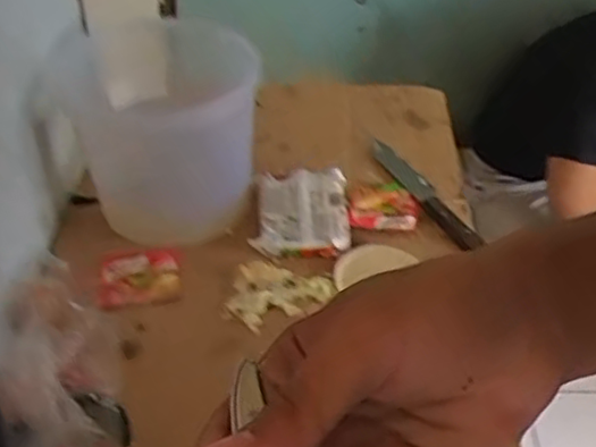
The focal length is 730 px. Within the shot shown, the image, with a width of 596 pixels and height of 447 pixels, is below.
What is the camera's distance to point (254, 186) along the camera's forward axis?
879mm

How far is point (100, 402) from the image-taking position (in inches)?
26.33

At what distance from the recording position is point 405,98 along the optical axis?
1011mm

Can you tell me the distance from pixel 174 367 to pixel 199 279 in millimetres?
105

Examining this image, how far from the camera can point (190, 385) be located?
717 mm

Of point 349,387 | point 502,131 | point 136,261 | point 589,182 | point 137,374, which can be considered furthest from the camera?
point 502,131

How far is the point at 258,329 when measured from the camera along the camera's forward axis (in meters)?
0.745

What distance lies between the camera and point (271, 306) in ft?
2.483

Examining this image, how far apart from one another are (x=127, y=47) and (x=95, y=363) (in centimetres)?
39.2

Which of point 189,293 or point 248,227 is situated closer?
point 189,293

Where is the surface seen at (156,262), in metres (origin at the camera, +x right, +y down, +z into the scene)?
(-0.154, 0.043, 0.807)

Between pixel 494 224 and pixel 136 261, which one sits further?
pixel 494 224

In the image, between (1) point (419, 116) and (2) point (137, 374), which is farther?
(1) point (419, 116)

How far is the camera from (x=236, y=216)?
872 mm

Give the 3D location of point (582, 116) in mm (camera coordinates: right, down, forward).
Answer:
(593, -224, 1494)

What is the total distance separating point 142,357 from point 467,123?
1066mm

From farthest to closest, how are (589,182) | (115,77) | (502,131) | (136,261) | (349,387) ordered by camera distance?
(502,131) → (589,182) → (115,77) → (136,261) → (349,387)

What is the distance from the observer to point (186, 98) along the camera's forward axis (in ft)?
3.643

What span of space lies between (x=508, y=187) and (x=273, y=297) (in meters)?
0.976

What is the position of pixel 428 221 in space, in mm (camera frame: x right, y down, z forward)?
(152, -2, 848)

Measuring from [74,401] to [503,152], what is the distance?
46.49 inches

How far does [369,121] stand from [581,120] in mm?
733

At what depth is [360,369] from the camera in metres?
0.222
